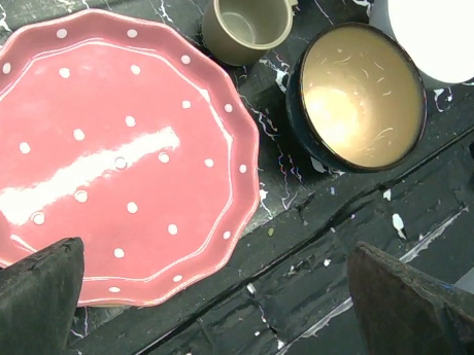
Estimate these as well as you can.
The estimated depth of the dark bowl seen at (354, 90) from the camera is 40 cm.
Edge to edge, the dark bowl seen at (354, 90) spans 12 cm.
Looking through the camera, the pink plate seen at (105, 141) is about 30 cm away.
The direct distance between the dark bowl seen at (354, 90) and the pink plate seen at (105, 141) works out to 23 cm.
